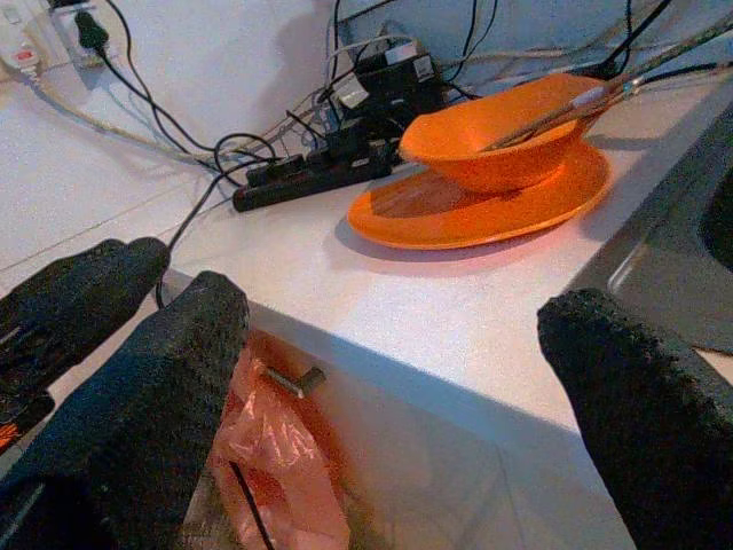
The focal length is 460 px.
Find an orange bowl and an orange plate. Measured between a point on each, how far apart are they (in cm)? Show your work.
Orange bowl: pixel (447, 140), depth ≈ 48.6 cm
Orange plate: pixel (426, 212), depth ≈ 43.7 cm
Gap across the image ≈ 8.7 cm
Depth gap = 48.6 − 43.7 = 4.9 cm
Straight-line distance = √(gap across the image² + depth gap²) = √(8.7² + 4.9²) = 10.0 cm
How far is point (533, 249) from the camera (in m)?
0.33
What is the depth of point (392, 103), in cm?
73.8
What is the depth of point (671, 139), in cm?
41.0
